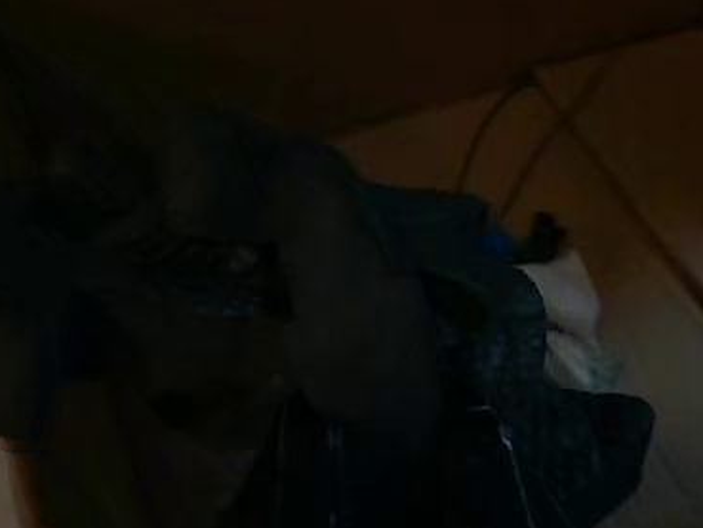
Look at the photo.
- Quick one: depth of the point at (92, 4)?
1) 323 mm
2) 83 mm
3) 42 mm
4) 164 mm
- 1
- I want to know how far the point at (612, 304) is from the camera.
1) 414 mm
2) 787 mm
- 1
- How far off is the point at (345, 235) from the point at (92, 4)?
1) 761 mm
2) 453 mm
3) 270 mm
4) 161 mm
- 3
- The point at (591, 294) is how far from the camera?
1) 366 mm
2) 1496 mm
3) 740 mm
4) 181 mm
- 1
